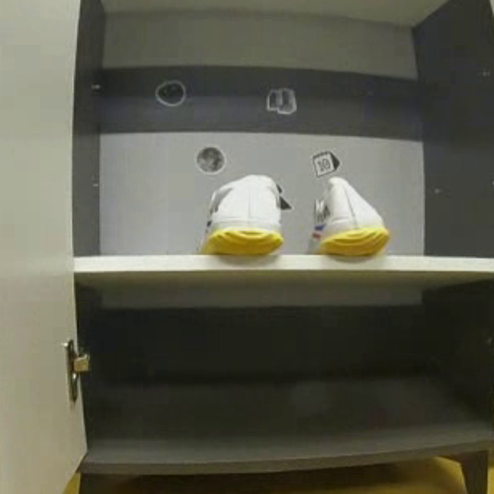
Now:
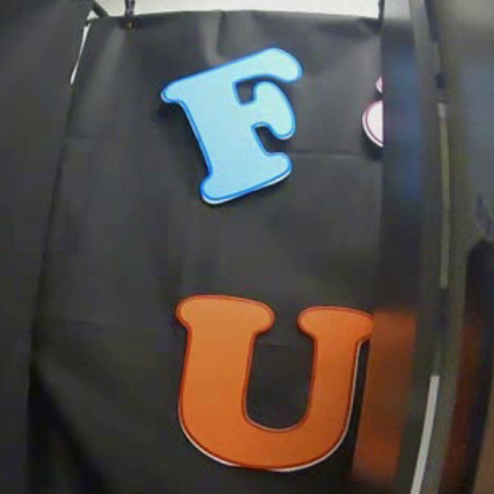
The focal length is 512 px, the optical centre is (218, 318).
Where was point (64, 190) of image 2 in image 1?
out of view
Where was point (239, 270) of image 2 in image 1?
hidden
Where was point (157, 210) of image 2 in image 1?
out of view
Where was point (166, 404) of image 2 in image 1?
out of view
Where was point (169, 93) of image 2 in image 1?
out of view
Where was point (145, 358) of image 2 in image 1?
out of view
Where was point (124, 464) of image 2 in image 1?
out of view
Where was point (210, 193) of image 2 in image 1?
out of view
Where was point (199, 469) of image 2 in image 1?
out of view
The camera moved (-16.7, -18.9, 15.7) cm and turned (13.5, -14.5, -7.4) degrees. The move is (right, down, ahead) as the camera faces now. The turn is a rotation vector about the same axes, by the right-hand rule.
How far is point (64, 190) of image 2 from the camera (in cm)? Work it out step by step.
Match in image 1: out of view, so can't triangulate
Depth by eye ≈ 81.9 cm
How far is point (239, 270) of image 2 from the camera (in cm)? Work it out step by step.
Match in image 1: hidden, so can't triangulate
Depth by eye ≈ 81.1 cm
